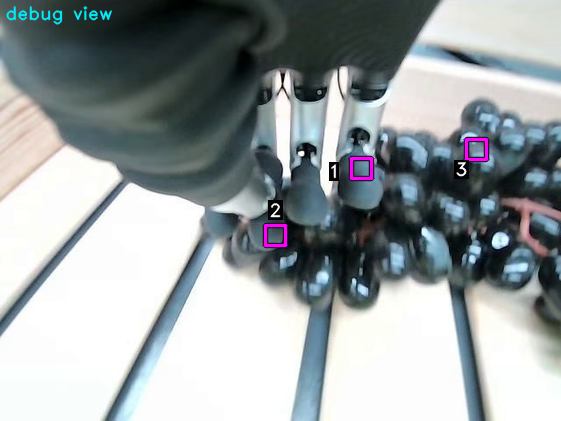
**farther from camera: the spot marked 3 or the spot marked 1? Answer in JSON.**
{"result": "spot marked 3"}

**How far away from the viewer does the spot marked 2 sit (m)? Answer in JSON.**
{"result_m": 0.114}

